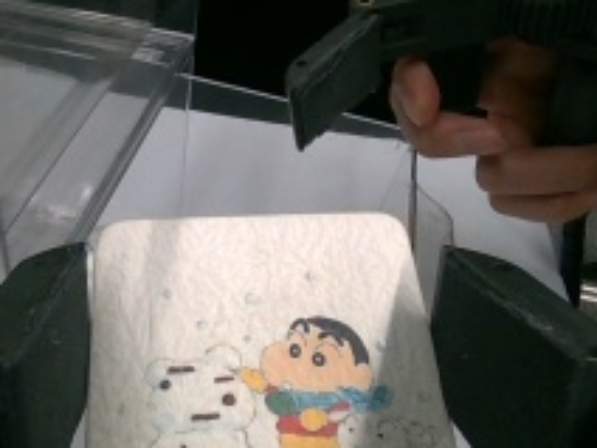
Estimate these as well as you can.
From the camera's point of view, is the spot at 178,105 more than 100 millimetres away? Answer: yep
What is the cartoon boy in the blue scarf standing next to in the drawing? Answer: a white snowman-like figure
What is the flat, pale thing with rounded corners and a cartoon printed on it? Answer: it looks like a coaster
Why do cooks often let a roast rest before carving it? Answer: Resting helps the meat hold on to more of its juices when it is cut.
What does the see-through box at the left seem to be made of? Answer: It seems to be made of clear plastic.
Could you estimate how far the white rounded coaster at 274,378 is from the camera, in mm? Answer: 86 millimetres
